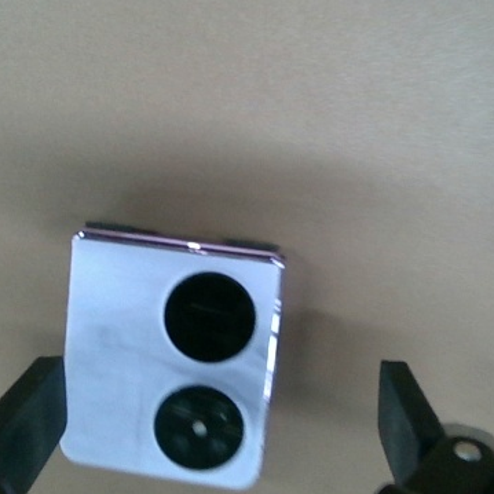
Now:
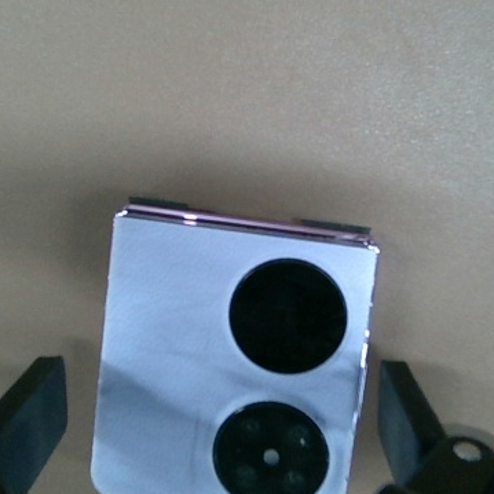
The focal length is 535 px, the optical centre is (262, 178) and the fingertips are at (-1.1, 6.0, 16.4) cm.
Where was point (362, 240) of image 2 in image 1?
[271, 256]
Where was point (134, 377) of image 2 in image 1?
[90, 366]
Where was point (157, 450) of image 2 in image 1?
[111, 424]
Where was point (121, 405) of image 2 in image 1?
[81, 388]
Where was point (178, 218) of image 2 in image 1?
[122, 238]
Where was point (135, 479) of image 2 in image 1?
[95, 447]
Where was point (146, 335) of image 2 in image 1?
[99, 332]
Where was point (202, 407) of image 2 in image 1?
[145, 390]
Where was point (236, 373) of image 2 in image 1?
[170, 363]
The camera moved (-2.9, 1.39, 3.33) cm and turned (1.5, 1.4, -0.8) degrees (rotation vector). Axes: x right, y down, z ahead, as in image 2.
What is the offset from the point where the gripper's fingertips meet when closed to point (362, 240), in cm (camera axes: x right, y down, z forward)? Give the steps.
Same point in image 1: (271, 256)
Lens distortion: small
With the camera's turn undone = (271, 256) rotated by (-1.5, -1.4, 0.8) degrees = (257, 270)
Disparity in x = 257 - 362 = -105 px
Pixels from centre = 257 - 262 = -5 px
Depth = (focal length × move right - pixels from centre × move ahead) / disparity = (535 × (-2.9) - (-5) × 3.33) / (-105) = (-1551.5 - (-16.65)) / (-105) = -1534.85 / (-105) = 14.6 cm
Right of the camera = (x - centre x) × depth / focal length = (362 - 262) × 14.6 / 535 = 2.7 cm
Down from the camera = (y - centre y) × depth / focal length = (240 - 178) × 14.6 / 535 = 1.7 cm
Offset = (right, down, depth) - fingertips = (2.7, 1.7, 14.6) - (-1.1, 6.0, 16.4) = (3.8, -4.3, -1.8) cm
Between the fingers? no
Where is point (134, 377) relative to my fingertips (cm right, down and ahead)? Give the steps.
Same point in image 1: (90, 366)
Lens distortion: small
With the camera's turn undone = (90, 366) rotated by (-1.5, -1.4, 0.8) degrees = (71, 381)
Disparity in x = 71 - 134 = -63 px
Pixels from centre = 71 - 262 = -191 px
Depth = (focal length × move right - pixels from centre × move ahead) / disparity = (535 × (-2.9) - (-191) × 3.33) / (-63) = (-1551.5 - (-636.03)) / (-63) = -915.47 / (-63) = 14.5 cm
Right of the camera = (x - centre x) × depth / focal length = (134 - 262) × 14.5 / 535 = -3.5 cm
Down from the camera = (y - centre y) × depth / focal length = (377 - 178) × 14.5 / 535 = 5.4 cm
Offset = (right, down, depth) - fingertips = (-3.5, 5.4, 14.5) - (-1.1, 6.0, 16.4) = (-2.4, -0.6, -1.9) cm
Between the fingers? maybe
